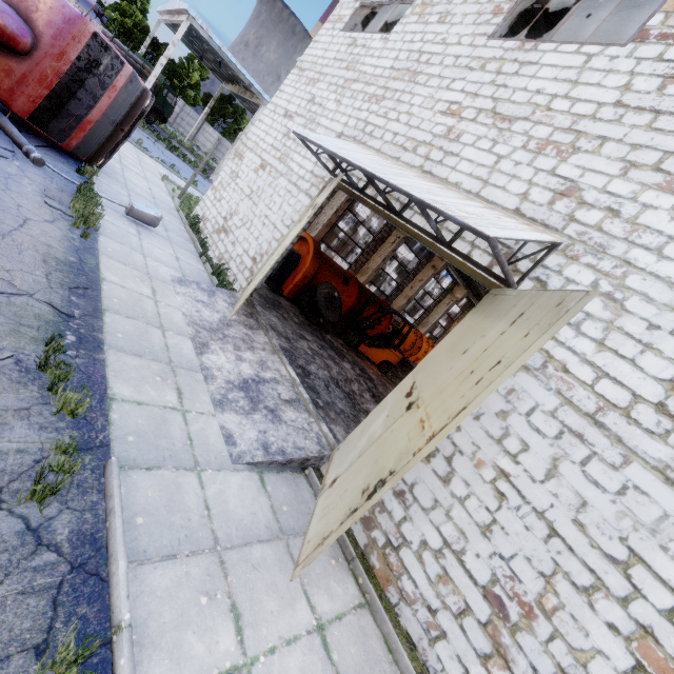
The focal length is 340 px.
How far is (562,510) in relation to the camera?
396cm

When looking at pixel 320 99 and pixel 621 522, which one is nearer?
pixel 621 522

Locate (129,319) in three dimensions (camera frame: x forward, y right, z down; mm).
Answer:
(5668, -3498, -292)

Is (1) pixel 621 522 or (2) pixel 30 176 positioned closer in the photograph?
(1) pixel 621 522

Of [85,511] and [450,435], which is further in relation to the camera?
[450,435]

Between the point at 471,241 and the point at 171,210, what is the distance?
11683 millimetres

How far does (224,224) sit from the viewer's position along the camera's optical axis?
1168cm

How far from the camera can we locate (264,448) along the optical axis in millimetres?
5293

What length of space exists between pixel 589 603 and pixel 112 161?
16971 millimetres

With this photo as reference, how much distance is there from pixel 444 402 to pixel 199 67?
6186cm

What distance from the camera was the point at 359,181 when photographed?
26.6ft

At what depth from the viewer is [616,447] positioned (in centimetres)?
386

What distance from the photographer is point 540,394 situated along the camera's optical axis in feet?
14.6

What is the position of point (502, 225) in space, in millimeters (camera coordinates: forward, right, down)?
(4492, 2211, -1481)

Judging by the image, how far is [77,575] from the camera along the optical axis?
2.63 m

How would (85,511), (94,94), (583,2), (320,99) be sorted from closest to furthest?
(85,511) → (583,2) → (94,94) → (320,99)

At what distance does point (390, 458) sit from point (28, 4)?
39.9 feet

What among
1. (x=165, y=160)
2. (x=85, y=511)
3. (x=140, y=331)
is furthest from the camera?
(x=165, y=160)

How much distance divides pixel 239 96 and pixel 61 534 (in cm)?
4399

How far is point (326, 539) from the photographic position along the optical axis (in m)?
3.38

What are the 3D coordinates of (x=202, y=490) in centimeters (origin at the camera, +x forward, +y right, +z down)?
(405, -161, 184)

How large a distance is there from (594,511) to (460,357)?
7.31 ft

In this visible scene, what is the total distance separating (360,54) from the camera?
32.6ft
